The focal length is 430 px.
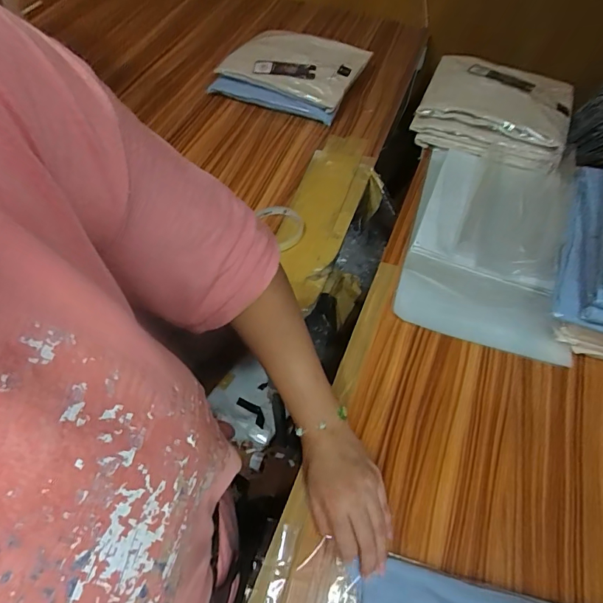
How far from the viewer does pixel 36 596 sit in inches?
6.02

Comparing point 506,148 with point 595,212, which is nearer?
point 595,212

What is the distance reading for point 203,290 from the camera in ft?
1.099

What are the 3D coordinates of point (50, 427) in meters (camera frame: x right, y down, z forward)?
(-0.089, 0.045, 0.152)

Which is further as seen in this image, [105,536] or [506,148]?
[506,148]

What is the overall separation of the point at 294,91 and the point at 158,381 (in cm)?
76.5

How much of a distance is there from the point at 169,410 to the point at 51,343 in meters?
0.061

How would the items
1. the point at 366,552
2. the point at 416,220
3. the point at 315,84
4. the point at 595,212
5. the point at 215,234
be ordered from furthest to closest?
the point at 315,84, the point at 416,220, the point at 595,212, the point at 366,552, the point at 215,234

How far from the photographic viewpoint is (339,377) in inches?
21.25

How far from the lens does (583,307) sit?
1.607 feet

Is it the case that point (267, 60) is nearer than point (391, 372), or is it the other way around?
point (391, 372)

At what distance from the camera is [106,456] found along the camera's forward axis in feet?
0.554

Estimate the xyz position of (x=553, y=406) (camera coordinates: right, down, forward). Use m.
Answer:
(0.303, 0.126, 0.514)

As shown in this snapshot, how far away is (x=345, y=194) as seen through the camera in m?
0.734

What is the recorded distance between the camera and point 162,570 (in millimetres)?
193

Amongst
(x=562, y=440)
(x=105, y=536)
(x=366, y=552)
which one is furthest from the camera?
(x=562, y=440)

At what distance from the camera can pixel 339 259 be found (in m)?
0.731

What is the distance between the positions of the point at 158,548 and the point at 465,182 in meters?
0.708

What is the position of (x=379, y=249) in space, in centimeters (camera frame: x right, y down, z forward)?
(14.9, -9.9, 81.9)

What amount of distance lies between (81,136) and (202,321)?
196mm

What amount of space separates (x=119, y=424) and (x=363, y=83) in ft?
2.849

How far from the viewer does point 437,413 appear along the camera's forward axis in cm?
51.0

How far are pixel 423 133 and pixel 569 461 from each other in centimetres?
57.8
